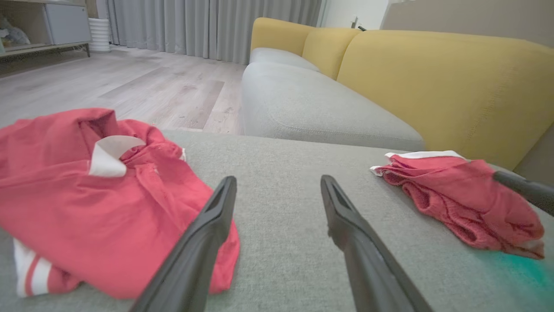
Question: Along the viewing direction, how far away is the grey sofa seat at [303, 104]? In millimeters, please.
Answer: ~672 mm.

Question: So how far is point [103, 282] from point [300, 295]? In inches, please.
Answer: ~5.3 in.

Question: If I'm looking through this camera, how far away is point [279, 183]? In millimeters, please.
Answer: ~264 mm.

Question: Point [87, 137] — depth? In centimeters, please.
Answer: ~17.0 cm.

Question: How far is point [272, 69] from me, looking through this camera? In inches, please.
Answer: ~44.3 in.

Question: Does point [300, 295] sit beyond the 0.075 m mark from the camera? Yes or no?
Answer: Yes.

